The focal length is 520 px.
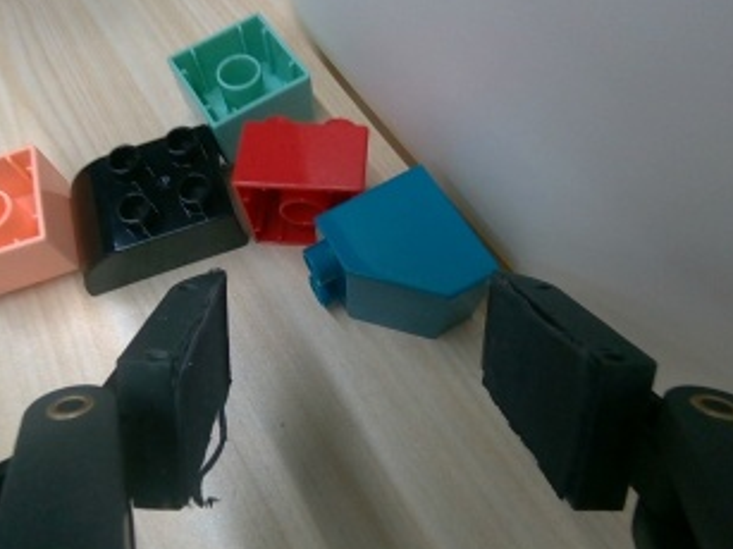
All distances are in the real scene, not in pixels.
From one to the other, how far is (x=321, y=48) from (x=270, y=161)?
5.9cm

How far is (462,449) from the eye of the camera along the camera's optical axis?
0.423 ft

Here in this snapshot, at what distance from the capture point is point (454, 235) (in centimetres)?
11.7

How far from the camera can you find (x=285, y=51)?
0.147 metres

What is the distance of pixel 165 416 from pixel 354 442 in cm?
7.1

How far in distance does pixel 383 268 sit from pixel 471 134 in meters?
0.036

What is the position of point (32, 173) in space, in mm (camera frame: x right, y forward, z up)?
(-90, 131, 27)

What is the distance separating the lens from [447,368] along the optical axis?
0.448 ft

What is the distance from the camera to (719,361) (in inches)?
3.77

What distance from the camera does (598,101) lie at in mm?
85

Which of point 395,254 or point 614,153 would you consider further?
point 395,254

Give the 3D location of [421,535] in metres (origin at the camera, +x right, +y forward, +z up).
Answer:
(0.012, 0.121, -0.060)

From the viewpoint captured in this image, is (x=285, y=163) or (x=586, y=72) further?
(x=285, y=163)

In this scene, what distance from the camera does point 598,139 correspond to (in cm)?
9.0

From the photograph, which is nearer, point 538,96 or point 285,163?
point 538,96

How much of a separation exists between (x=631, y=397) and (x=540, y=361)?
14mm

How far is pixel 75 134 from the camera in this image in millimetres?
165
